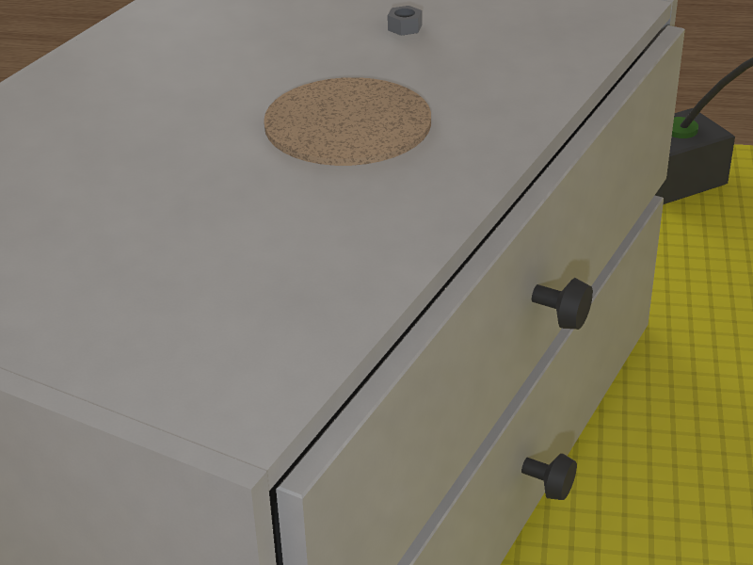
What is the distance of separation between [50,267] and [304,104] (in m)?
0.184

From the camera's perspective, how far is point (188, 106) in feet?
2.413

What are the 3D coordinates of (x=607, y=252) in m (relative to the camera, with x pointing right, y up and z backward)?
(0.143, 0.018, -0.813)

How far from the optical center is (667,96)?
84.0 cm

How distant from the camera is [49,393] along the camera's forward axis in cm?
53.8

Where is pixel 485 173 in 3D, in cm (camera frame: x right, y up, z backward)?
(5.6, 5.6, -67.0)

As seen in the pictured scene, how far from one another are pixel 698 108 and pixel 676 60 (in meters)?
0.274

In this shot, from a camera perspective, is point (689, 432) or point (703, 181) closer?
point (689, 432)

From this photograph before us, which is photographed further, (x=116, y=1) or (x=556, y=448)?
(x=116, y=1)

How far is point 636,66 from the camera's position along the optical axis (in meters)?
0.791

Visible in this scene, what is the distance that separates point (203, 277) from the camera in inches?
23.72

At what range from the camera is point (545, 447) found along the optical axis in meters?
0.807

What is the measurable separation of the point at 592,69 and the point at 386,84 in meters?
0.122

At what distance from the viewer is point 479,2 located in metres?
0.840

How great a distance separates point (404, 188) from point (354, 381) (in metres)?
0.143

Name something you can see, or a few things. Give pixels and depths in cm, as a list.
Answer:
- nut [405,20]: 79.8 cm

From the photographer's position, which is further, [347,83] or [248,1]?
[248,1]

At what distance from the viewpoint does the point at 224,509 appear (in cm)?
50.6
